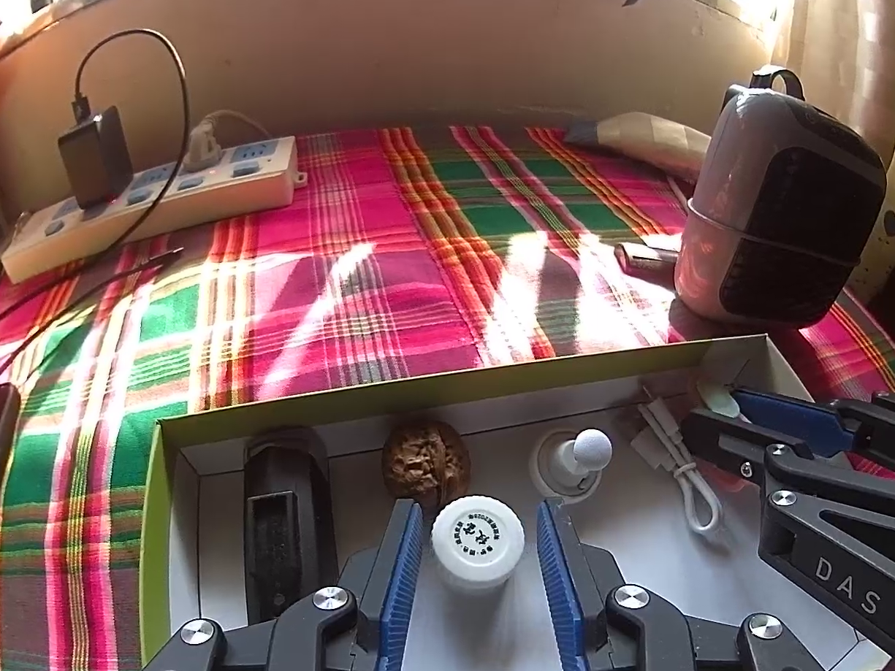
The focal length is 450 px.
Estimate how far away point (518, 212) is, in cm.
27.4
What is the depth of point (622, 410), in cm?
17.3
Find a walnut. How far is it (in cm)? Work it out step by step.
Location: (424, 455)
Endpoints: (426, 420), (426, 512)
Span in pixels = 512 - 420 = 92 px
Physical span ≈ 2.8 cm
Distance = focal length * physical span / span in pixels = 450 * 2.8 / 92 = 13.7 cm
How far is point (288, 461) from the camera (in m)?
0.125
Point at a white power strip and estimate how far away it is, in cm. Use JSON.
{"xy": [257, 175], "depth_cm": 23.4}
